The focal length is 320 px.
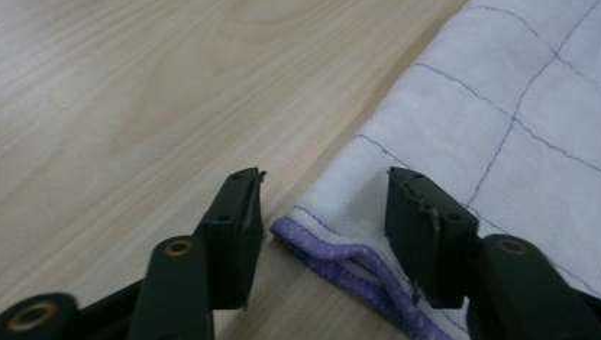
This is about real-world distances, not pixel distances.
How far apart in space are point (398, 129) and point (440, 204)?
0.136 feet

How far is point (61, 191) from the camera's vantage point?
0.11 m

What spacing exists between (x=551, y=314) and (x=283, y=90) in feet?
0.38

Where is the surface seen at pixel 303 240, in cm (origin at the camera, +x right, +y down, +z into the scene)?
(0.1, 2.3, 10.4)

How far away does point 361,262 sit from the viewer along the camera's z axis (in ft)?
0.31

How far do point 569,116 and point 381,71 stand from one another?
3.42 inches

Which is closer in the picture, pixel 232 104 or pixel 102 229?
pixel 102 229

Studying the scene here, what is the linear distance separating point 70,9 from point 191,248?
158 millimetres

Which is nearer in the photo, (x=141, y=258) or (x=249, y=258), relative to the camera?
(x=249, y=258)

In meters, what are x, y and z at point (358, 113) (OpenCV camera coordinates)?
(0.025, -0.024, 0.136)

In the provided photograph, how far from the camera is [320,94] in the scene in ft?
0.46

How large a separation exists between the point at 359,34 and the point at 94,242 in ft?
0.48

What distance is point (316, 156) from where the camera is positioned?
126 mm

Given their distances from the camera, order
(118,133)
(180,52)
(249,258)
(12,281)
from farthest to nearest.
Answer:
(180,52)
(118,133)
(12,281)
(249,258)

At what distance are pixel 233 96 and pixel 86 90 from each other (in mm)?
63

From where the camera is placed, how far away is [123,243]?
0.11 meters

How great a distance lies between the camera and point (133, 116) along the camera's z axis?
5.07 inches

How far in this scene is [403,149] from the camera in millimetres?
103

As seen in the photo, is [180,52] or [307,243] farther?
[180,52]

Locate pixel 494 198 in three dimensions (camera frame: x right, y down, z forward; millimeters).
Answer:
(72, 11, 116)

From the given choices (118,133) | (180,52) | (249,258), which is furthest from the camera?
(180,52)

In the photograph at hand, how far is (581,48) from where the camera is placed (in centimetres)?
15.6

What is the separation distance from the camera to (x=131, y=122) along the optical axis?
128 millimetres
